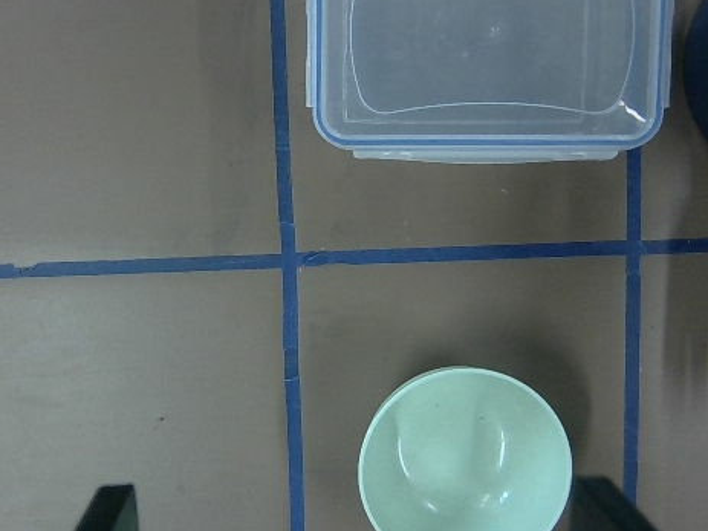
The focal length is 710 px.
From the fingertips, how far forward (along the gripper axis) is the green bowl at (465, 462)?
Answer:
Roughly 32.7 cm.
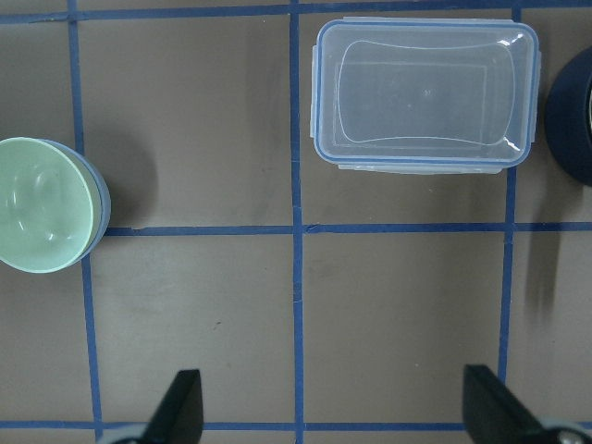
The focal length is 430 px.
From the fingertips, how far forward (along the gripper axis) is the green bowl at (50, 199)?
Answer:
Roughly 32.6 cm.
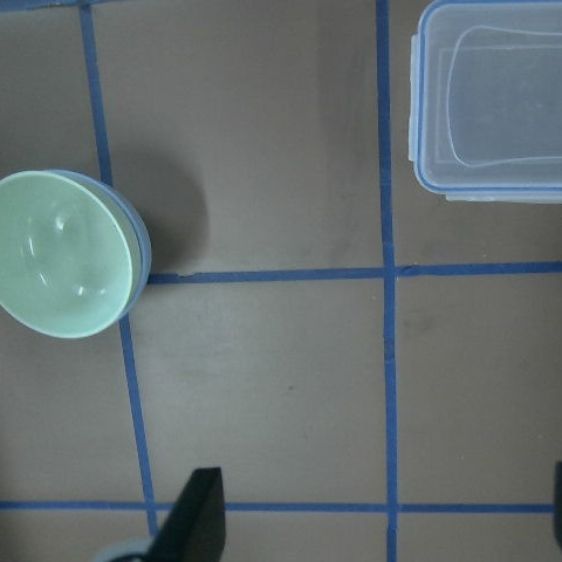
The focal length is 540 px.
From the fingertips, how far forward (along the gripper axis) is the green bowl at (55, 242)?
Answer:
Roughly 32.5 cm.
